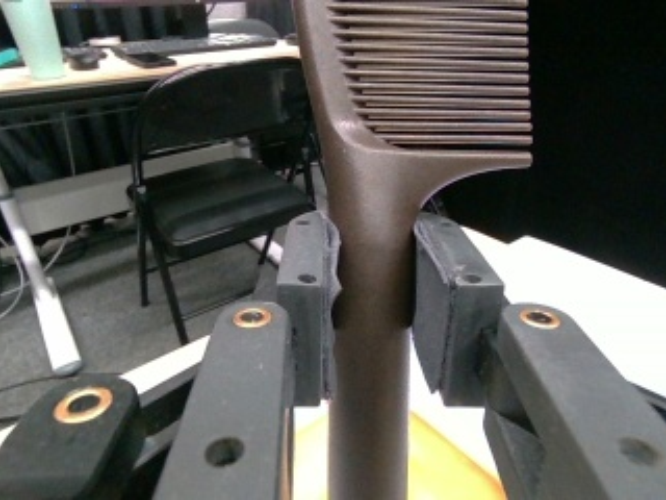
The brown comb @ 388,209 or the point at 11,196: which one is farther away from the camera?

the point at 11,196

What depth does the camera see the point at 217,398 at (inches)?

2.2 in

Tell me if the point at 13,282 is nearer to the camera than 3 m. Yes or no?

yes

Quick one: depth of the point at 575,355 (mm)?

64 mm

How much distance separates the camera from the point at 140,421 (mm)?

64 mm

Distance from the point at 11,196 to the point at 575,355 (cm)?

153.2 cm

